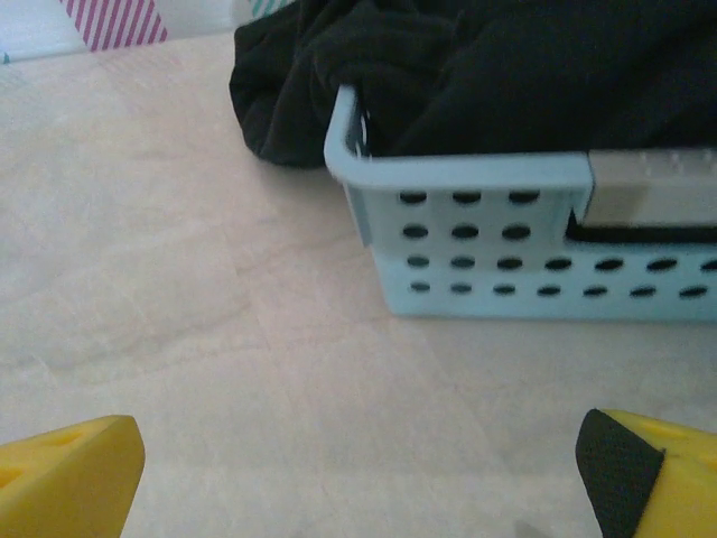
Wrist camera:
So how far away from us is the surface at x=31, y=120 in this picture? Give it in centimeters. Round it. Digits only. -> 35
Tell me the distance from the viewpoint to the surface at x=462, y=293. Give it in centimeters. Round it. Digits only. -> 16
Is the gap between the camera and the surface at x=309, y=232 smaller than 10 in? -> Yes.
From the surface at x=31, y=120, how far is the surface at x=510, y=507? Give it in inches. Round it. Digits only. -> 17
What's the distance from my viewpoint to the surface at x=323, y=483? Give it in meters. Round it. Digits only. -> 0.14
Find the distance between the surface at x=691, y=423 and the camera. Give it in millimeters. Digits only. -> 138
